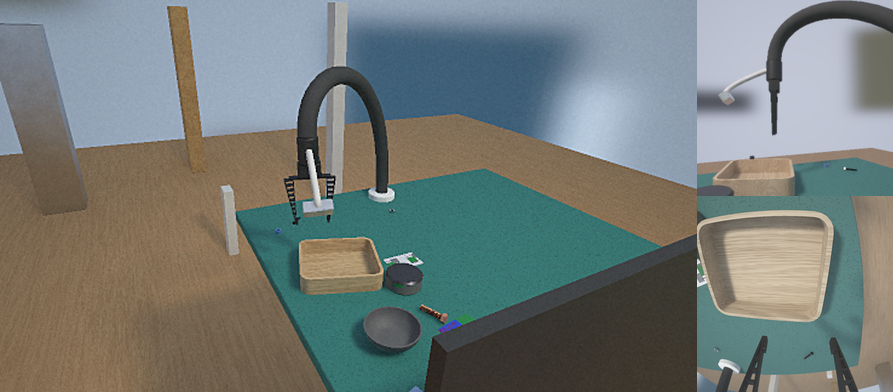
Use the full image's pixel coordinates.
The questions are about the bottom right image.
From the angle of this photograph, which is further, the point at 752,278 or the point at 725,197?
the point at 752,278

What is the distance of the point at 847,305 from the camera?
25.6 centimetres

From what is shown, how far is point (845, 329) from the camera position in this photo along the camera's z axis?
29.7 centimetres

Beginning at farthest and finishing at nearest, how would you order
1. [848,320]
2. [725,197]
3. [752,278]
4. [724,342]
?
[724,342]
[848,320]
[752,278]
[725,197]

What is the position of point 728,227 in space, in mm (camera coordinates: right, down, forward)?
(-102, -103, 180)

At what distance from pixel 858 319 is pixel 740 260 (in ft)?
0.86

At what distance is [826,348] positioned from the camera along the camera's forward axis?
0.34m

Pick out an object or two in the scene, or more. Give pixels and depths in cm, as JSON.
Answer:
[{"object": "nut", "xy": [716, 349], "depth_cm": 38.3}, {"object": "bolt", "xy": [808, 355], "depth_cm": 35.4}, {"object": "tray", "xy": [767, 263], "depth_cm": 21.3}]

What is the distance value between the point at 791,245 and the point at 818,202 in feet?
0.24

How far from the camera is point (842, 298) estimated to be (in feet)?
0.81

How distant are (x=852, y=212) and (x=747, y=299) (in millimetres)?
236

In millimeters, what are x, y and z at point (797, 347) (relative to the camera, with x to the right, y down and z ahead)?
(7, 140, 345)

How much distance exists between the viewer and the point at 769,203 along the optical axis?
16.3 cm

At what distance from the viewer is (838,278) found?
0.738ft

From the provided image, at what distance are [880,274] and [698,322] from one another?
1.40 m

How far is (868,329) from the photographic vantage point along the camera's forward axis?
1.58 meters

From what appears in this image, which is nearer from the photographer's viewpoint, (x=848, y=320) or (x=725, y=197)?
(x=725, y=197)

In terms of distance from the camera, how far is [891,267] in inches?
43.08
